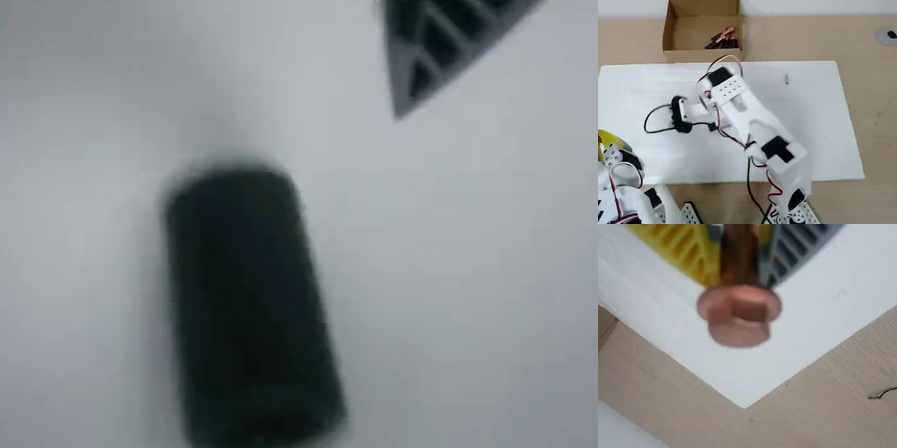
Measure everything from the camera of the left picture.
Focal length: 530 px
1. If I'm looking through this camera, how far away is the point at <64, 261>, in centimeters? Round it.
Roughly 18 cm from the viewpoint.
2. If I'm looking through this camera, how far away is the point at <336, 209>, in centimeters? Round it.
Roughly 17 cm from the viewpoint.
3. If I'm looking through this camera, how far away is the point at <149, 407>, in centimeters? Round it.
Roughly 22 cm from the viewpoint.
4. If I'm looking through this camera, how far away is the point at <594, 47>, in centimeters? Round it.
Roughly 14 cm from the viewpoint.
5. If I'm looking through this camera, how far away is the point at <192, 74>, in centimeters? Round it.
Roughly 15 cm from the viewpoint.
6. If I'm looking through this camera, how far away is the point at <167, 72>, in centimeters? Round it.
Roughly 15 cm from the viewpoint.
